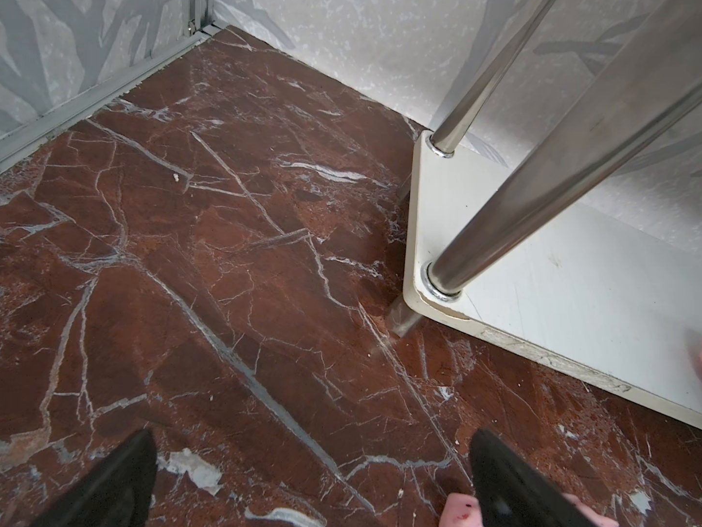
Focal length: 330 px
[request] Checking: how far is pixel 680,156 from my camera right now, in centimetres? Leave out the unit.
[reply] 49.6
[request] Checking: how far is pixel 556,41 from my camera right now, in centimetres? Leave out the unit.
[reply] 43.6
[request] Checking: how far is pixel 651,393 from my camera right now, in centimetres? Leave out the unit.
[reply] 25.5
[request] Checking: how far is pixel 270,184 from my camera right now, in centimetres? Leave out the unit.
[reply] 31.5
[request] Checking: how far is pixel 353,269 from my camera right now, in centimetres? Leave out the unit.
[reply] 29.8
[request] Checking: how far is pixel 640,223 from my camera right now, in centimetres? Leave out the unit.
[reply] 56.9
